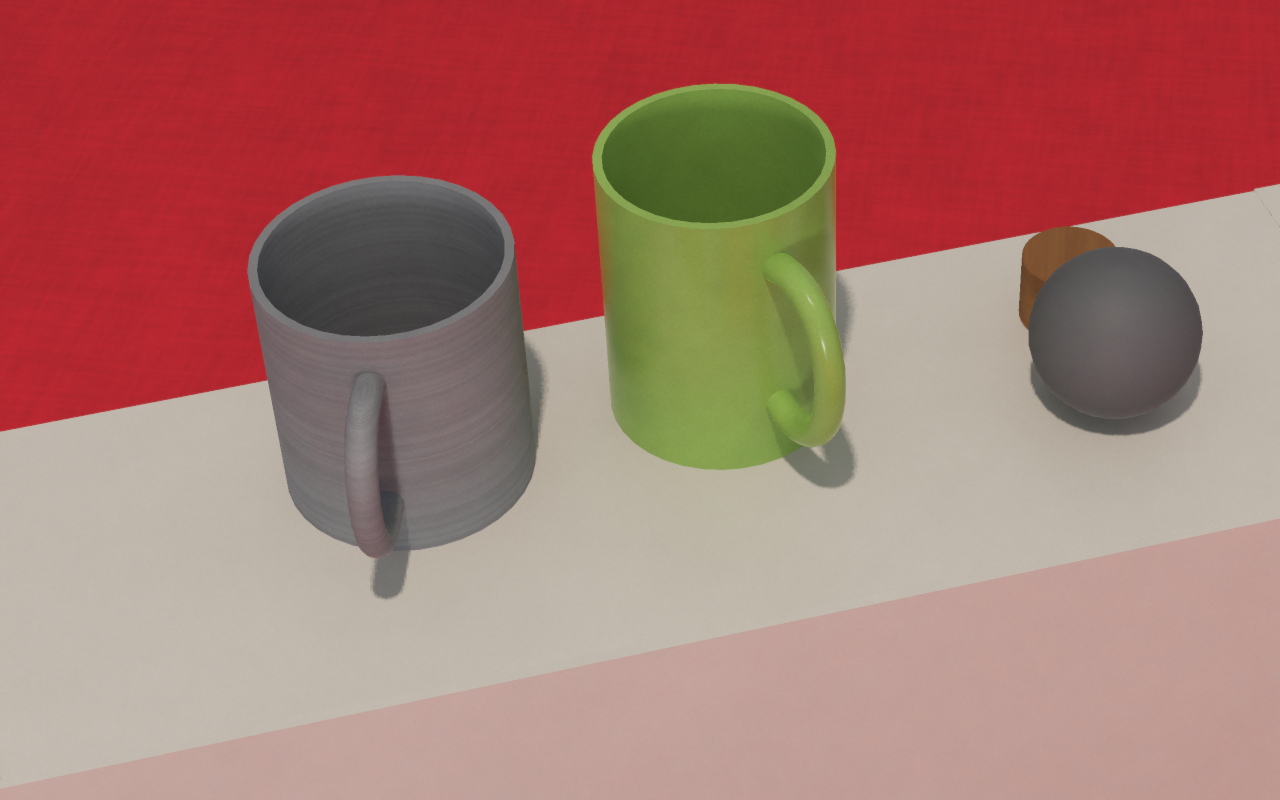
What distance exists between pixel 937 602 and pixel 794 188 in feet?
0.48

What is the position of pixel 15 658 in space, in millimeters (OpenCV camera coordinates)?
(-195, 81, 831)

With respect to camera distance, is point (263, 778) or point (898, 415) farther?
point (898, 415)

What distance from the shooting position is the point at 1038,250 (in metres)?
0.92

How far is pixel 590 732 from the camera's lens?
837mm

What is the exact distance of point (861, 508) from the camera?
86.2 cm

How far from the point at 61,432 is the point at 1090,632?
353 mm

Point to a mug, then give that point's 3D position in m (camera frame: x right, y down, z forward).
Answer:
(722, 284), at (0.026, -0.036, 0.827)

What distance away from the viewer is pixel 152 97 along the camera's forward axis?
178.1 centimetres

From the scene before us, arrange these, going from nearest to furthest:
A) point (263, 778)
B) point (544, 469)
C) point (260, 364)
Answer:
point (263, 778) → point (544, 469) → point (260, 364)

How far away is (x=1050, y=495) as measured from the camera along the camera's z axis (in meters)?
0.86

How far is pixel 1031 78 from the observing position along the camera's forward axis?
1747 millimetres

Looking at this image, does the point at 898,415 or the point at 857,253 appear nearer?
the point at 898,415

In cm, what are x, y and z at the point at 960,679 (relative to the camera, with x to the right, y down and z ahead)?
(10.4, 9.1, 86.3)

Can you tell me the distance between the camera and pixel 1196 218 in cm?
96.6

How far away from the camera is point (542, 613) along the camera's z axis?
0.83 metres

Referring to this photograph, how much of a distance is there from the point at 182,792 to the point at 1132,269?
0.34 m

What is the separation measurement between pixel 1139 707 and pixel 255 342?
2.650 feet
